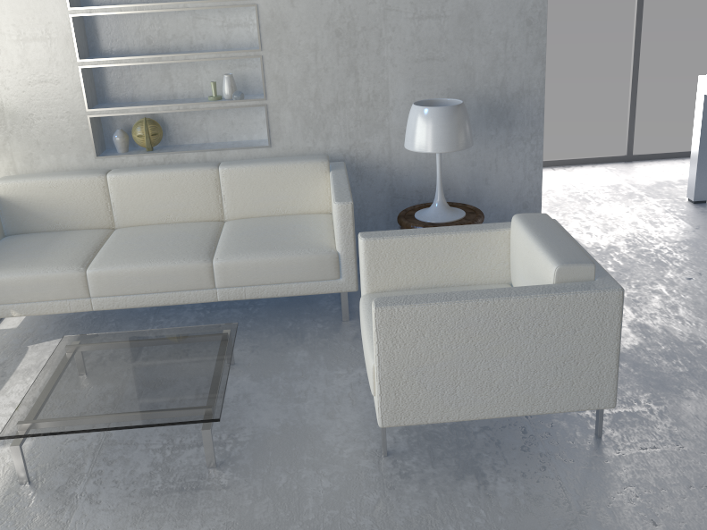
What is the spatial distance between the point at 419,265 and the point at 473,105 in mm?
1492

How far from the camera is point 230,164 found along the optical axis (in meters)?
4.11

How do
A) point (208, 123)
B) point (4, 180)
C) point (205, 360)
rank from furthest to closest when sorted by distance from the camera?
point (208, 123)
point (4, 180)
point (205, 360)

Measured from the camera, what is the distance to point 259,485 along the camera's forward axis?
2.61m

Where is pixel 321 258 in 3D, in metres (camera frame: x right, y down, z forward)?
(-0.15, -0.03, 3.63)

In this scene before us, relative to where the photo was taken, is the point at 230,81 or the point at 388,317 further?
the point at 230,81

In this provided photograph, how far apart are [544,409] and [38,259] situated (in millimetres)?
2412

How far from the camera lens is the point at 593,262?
2549 mm

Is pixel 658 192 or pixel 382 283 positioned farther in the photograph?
pixel 658 192

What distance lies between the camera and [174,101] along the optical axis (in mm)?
4314

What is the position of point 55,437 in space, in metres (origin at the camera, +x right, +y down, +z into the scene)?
(-1.11, 0.64, 2.97)

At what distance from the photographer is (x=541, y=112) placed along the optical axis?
4.30 metres

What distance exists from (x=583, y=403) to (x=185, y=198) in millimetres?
2356

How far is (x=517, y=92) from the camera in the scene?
4.26 meters

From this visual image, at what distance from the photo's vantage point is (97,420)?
8.85 ft

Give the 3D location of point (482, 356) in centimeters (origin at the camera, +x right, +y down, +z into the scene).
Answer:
(41, 29, 253)

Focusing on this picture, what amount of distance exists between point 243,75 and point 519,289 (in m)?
2.43

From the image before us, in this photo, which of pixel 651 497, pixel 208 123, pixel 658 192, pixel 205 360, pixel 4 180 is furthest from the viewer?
pixel 658 192

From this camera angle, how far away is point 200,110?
4.20 m

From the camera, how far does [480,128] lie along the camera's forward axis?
4.32 m

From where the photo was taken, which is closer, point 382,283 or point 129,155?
point 382,283

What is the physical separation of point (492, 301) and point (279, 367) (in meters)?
1.23

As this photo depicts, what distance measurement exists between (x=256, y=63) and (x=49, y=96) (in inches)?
42.6
